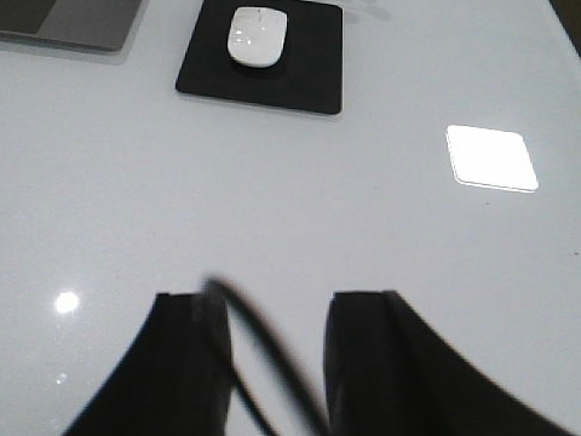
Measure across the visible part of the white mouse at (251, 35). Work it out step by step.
Real size ≈ 5.6 cm
Opposite edges: (230, 31), (284, 42)
Size in the image = √((284 − 230)² + (42 − 31)²) = 55 px
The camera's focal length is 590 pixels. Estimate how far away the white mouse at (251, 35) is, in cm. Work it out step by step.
Distance from the camera = focal length × real size ÷ size in the image = 590 × 5.6 ÷ 55 = 60.1 cm
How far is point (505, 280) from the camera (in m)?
0.46
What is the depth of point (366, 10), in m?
0.72
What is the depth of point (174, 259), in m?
0.44
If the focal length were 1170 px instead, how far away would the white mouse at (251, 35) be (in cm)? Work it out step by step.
Distance from the camera = focal length × real size ÷ size in the image = 1170 × 5.6 ÷ 55 = 119.1 cm
